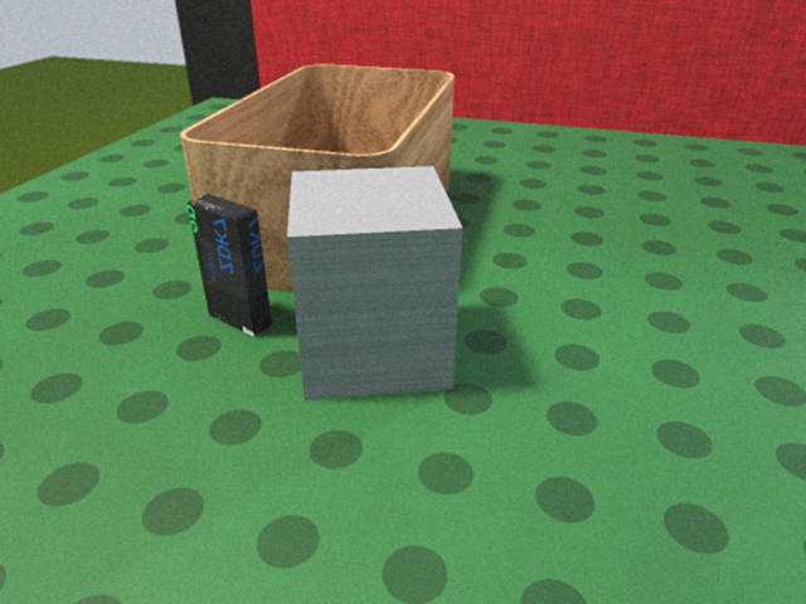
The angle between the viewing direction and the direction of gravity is 58 degrees.
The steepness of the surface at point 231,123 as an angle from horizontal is 90 degrees.
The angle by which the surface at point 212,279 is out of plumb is 0 degrees.
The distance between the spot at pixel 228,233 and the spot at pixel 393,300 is 8.3 cm.
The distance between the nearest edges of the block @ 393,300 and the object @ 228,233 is 1.6 cm.
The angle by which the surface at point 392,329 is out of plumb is 0 degrees.
